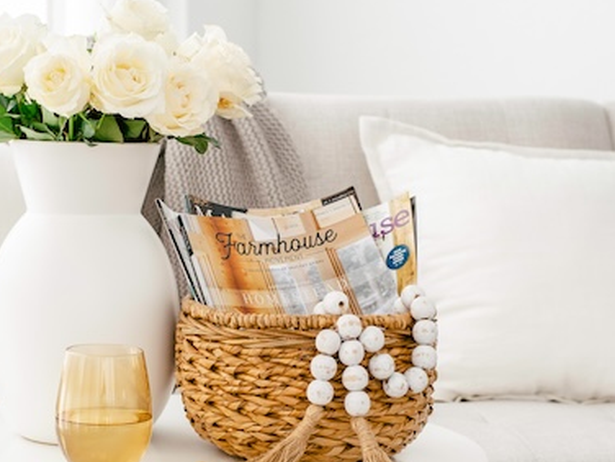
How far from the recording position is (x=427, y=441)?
4.58 feet

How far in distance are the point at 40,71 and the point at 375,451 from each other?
45 cm

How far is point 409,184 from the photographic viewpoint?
2075mm

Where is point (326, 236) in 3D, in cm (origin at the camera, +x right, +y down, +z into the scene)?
(2, 1, 135)

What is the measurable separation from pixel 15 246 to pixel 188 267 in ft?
0.58

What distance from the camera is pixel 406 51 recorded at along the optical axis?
3551 mm

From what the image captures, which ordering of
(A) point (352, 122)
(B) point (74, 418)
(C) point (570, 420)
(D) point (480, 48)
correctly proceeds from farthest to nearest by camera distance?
1. (D) point (480, 48)
2. (A) point (352, 122)
3. (C) point (570, 420)
4. (B) point (74, 418)

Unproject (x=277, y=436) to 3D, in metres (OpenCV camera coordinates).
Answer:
(-0.03, 0.19, 1.20)

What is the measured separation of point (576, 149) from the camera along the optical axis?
89.8 inches

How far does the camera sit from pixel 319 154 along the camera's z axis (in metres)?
2.14

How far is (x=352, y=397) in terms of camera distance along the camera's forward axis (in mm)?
1174

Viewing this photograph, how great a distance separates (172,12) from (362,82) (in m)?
0.61

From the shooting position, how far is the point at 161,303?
1.32m

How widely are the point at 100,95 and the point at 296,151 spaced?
944 mm

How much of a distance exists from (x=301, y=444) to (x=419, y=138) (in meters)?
1.05

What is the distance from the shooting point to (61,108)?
119 centimetres

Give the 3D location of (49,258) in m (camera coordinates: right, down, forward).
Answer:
(-0.25, 0.03, 1.29)

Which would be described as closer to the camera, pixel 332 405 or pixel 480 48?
pixel 332 405

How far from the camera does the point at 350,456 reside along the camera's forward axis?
122 cm

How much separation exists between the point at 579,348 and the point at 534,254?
0.15 m

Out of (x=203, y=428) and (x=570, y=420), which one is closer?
(x=203, y=428)

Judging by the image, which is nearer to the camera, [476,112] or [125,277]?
[125,277]

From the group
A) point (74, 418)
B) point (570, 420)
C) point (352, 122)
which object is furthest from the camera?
point (352, 122)
